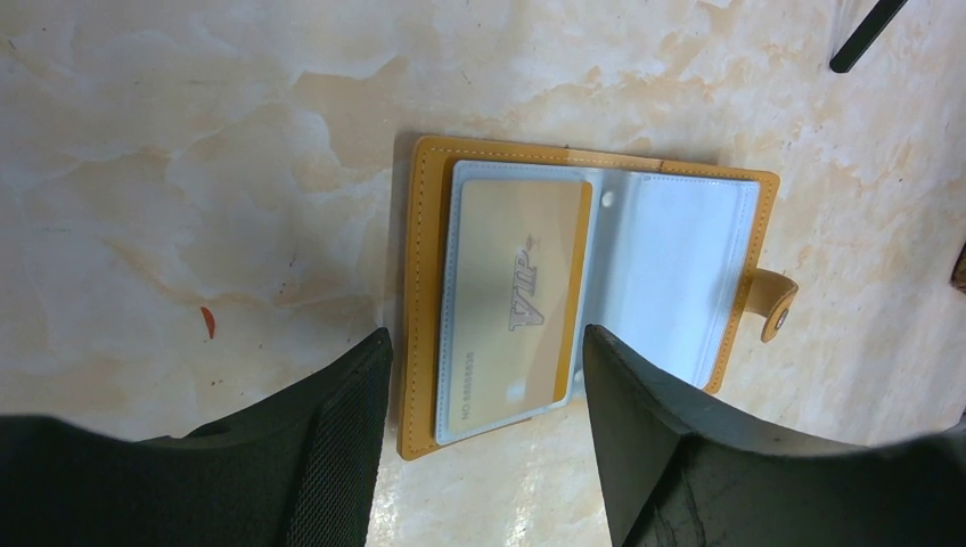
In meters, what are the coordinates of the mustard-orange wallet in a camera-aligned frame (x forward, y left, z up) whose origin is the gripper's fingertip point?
(0.024, -0.026, 0.031)

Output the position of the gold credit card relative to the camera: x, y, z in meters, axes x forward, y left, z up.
(0.161, -0.011, 0.018)

